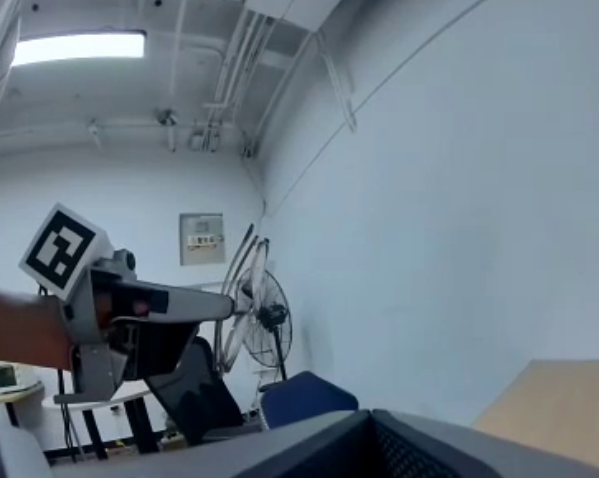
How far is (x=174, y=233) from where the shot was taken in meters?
2.634

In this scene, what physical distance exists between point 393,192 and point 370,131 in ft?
1.320

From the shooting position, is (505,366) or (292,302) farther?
(292,302)

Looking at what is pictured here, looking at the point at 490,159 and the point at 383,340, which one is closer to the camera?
the point at 490,159

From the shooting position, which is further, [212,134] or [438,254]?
[212,134]

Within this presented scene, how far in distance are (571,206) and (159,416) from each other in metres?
3.181

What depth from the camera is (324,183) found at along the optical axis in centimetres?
171.9

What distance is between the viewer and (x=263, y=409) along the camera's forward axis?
59.6 cm

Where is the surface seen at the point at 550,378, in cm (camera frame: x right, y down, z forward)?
(59.4, 32.3, 33.9)

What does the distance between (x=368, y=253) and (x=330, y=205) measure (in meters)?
0.488

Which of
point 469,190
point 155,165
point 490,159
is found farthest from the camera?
point 155,165

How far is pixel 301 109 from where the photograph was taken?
6.941 feet

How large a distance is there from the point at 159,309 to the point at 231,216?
279.1 cm

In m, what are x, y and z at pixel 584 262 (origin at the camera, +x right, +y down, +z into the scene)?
(0.732, 0.022, 0.382)

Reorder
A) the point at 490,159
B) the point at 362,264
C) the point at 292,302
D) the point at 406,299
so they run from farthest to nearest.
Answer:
the point at 292,302
the point at 362,264
the point at 406,299
the point at 490,159

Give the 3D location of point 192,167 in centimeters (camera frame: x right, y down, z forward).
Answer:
(-121.9, -81.7, 291.2)

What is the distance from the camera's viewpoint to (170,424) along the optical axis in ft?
6.023

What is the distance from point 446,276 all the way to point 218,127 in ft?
8.970

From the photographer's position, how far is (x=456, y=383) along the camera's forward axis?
727mm

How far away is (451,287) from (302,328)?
1507 millimetres

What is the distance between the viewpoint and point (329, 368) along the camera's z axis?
1672 millimetres

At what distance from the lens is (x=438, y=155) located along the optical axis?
880mm

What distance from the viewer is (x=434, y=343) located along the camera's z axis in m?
0.844
